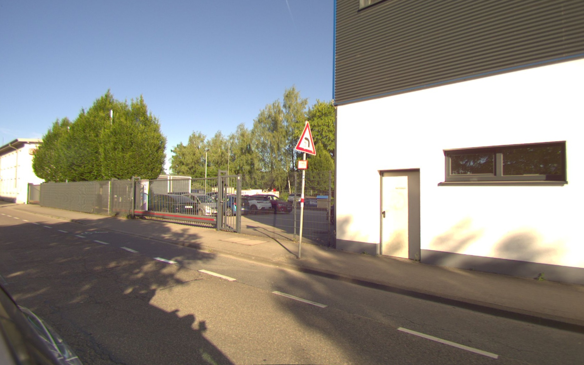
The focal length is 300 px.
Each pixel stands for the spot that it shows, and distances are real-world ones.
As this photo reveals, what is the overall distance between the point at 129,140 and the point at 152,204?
524 cm

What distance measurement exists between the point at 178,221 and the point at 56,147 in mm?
17902

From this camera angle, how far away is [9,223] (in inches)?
567

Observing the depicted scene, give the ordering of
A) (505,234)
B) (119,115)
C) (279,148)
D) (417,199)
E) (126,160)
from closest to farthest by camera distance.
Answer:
(505,234)
(417,199)
(126,160)
(119,115)
(279,148)

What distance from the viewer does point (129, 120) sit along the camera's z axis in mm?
18590

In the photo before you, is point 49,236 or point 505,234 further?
point 49,236

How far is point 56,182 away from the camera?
27.9m

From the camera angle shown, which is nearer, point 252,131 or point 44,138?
point 44,138

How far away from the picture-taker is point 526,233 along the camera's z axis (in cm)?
561

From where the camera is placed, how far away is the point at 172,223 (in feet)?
50.7

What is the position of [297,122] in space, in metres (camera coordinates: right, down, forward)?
(1.64, -9.58, 50.71)

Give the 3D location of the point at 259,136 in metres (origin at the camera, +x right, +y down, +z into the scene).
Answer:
(-5.28, -8.39, 58.32)

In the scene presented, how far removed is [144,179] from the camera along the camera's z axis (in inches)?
728

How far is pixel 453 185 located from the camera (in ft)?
21.1

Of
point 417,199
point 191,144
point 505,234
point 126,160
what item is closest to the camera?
point 505,234

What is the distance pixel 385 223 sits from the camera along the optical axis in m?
7.58

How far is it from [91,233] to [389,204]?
10870mm

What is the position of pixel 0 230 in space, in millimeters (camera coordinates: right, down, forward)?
(-11277, 1851, 11908)

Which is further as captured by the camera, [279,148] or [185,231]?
[279,148]

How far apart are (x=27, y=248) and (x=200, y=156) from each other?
195 feet

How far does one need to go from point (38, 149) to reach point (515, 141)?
34.6 m

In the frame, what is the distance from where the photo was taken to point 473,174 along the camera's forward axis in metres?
6.37

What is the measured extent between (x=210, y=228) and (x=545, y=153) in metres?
11.6
